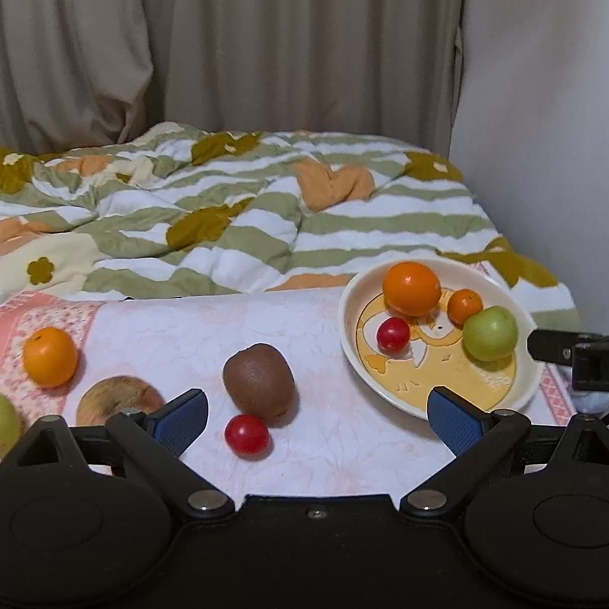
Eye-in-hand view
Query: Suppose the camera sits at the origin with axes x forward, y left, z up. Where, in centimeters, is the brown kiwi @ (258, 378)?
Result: (27.4, 4.4, -5.2)
